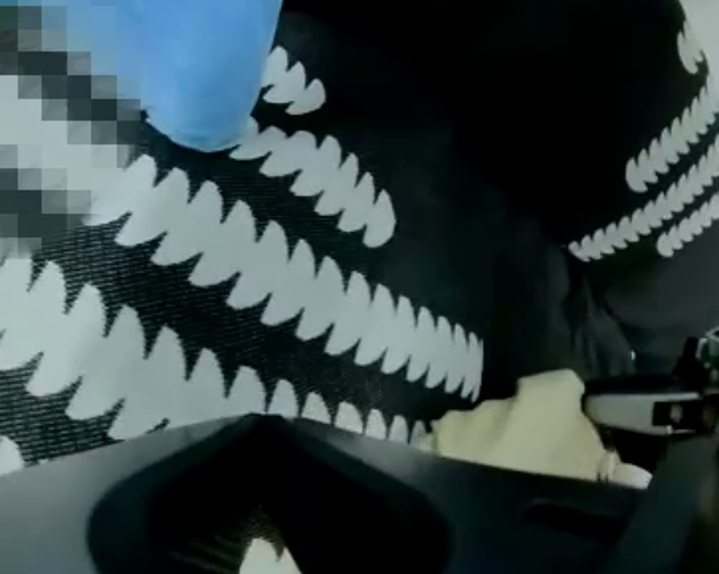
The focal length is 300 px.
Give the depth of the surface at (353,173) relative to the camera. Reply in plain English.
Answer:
16.9cm or so.
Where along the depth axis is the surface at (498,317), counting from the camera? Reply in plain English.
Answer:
Around 23.7cm.
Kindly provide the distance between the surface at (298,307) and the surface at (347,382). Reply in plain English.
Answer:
Around 4.2cm.
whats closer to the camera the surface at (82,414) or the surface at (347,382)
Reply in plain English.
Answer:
Going with the surface at (82,414).
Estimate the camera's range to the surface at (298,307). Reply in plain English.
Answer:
The depth is 12.8cm.
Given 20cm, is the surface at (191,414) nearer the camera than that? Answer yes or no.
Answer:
yes
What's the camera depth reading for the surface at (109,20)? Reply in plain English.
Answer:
6.1cm.
